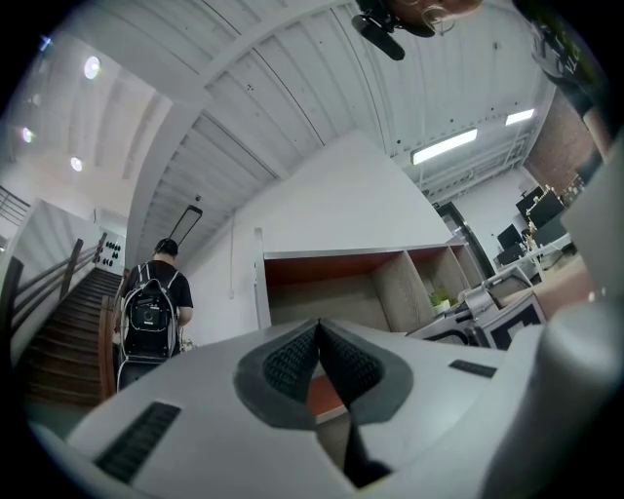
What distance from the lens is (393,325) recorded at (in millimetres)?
326

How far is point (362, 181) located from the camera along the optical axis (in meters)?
1.072

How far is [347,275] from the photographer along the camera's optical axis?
0.367 m

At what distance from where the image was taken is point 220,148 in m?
1.218

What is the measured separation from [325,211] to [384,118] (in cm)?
139.5

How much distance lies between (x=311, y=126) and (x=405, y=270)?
1.647 meters

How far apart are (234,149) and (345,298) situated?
175.5cm

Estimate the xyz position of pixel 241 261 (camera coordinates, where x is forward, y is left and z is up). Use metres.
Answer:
(1.515, 0.793, -0.149)

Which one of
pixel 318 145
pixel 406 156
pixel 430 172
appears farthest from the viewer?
pixel 430 172

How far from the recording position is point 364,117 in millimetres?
1247

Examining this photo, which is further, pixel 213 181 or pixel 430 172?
pixel 430 172

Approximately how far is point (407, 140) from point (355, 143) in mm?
969

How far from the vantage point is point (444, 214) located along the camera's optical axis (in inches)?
102.49

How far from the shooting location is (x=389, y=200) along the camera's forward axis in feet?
3.002

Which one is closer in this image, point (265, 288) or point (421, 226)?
point (265, 288)

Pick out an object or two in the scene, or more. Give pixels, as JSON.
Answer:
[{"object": "black backpack", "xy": [151, 312]}]

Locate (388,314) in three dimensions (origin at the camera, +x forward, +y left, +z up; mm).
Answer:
(343, -196, -174)

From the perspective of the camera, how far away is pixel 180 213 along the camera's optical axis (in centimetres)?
168.1
